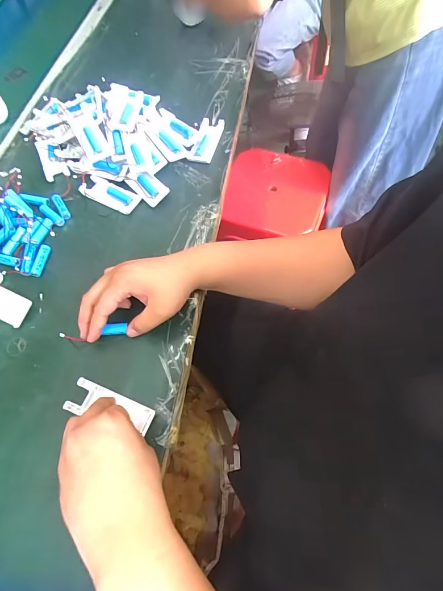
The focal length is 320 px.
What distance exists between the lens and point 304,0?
1.12 m

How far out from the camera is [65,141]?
0.55 metres

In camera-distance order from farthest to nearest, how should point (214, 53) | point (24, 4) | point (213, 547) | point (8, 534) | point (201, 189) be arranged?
1. point (24, 4)
2. point (214, 53)
3. point (213, 547)
4. point (201, 189)
5. point (8, 534)

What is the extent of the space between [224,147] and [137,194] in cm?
17.7

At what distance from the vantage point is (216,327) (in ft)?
1.86

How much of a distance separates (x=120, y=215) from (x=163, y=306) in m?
0.21

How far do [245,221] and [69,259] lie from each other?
0.48m

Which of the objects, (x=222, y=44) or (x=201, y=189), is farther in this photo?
(x=222, y=44)

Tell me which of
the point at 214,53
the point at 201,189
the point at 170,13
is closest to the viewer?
the point at 201,189

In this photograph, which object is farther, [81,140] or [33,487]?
[81,140]

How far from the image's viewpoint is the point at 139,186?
0.52 metres

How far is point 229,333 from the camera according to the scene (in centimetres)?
56.7

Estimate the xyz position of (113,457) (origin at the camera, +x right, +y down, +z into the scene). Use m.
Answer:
(-0.087, 0.130, 0.253)

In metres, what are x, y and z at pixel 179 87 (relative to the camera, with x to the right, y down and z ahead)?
(-0.088, -0.438, 0.678)

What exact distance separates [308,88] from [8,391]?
1.24 m

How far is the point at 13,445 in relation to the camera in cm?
36.5

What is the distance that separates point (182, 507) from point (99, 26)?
1131 mm

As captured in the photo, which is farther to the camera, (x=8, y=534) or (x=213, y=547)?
(x=213, y=547)

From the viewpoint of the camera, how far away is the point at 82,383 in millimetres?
381

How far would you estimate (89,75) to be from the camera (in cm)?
68.5

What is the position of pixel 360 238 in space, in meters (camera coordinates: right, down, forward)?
(0.173, -0.070, 0.395)

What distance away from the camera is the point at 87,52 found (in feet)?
2.40

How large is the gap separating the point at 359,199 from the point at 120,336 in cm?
75.3
